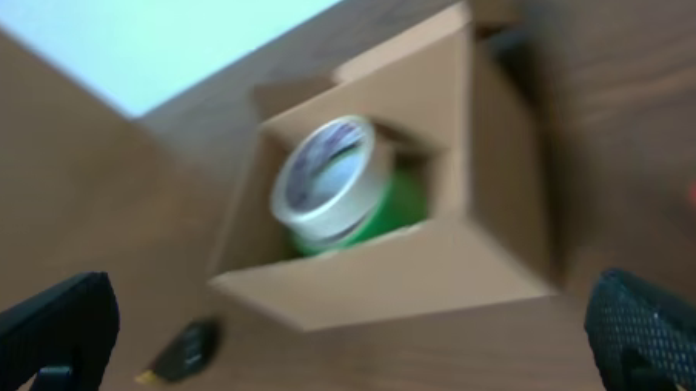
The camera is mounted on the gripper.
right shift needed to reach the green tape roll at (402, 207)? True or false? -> true
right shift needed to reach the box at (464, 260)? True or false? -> true
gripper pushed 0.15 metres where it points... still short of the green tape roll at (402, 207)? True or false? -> true
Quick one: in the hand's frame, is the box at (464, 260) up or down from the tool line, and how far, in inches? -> Down by 3.8 inches.
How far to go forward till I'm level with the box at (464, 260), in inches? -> 5.2 inches.
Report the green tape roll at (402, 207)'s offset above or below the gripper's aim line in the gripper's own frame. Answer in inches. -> Down by 4.9 inches.
